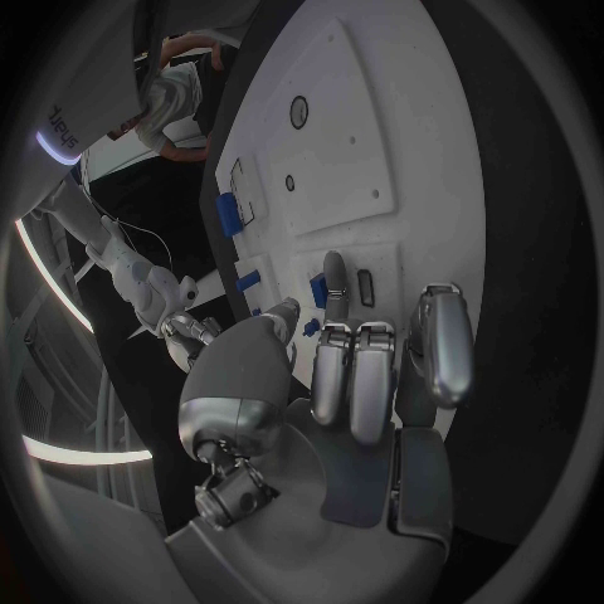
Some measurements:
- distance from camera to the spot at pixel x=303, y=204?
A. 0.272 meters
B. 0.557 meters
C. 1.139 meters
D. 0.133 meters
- D
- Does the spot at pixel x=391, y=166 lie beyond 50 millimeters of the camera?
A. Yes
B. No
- A
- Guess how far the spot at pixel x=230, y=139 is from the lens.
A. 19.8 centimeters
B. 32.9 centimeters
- A
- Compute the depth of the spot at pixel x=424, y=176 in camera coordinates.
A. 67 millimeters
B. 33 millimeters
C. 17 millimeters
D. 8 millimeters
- A
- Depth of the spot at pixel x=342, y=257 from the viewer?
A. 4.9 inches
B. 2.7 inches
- A
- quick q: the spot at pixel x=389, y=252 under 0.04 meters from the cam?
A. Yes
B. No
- B
